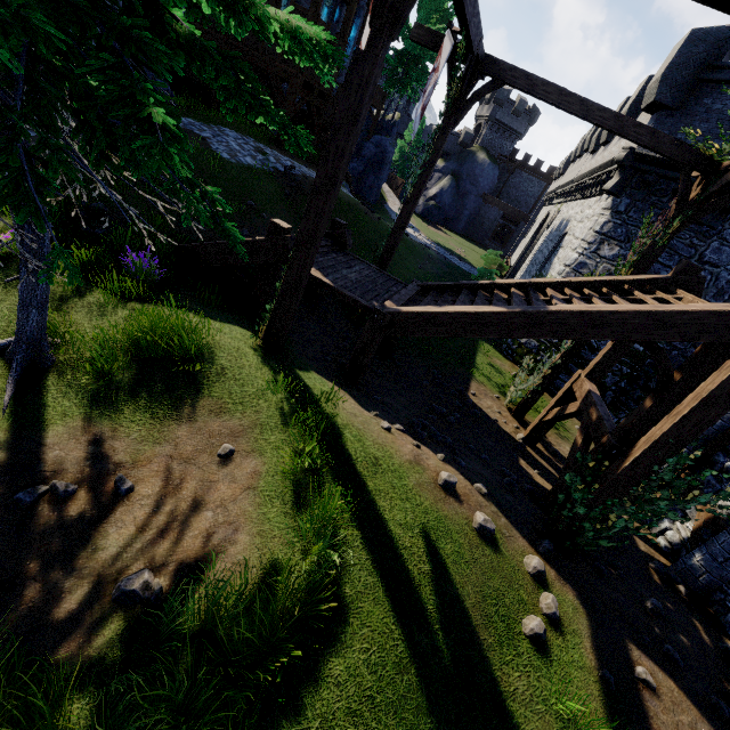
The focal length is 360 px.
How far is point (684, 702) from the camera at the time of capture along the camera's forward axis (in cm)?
475

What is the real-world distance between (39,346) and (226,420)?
9.16 feet

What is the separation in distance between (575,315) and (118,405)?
7108 millimetres

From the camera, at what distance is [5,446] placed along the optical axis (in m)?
4.19

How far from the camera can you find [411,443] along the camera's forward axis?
623 centimetres

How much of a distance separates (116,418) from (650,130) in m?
12.0

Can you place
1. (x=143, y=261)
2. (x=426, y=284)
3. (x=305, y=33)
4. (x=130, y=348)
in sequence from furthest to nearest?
1. (x=426, y=284)
2. (x=143, y=261)
3. (x=130, y=348)
4. (x=305, y=33)

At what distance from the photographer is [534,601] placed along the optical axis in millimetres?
4949

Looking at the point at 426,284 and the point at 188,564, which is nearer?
the point at 188,564

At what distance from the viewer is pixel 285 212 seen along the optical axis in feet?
44.5

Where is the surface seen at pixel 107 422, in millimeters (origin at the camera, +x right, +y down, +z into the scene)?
(-3433, 769, 4871)

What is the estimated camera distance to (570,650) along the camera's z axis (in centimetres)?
464

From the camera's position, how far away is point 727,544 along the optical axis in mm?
6656

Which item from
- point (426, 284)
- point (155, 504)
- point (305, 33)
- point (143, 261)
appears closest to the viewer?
point (305, 33)

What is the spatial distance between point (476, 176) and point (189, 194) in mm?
54707

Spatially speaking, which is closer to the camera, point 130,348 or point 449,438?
point 130,348

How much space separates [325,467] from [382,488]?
0.84 meters

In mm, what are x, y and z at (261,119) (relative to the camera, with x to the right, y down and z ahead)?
(-1349, -3212, 4770)

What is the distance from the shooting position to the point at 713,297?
12.2 m

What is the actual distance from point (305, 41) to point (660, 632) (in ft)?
29.2

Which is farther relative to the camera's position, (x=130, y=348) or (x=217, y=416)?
(x=130, y=348)

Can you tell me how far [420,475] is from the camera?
5.52 meters

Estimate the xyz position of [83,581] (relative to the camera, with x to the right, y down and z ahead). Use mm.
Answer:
(-2621, 2015, 3402)
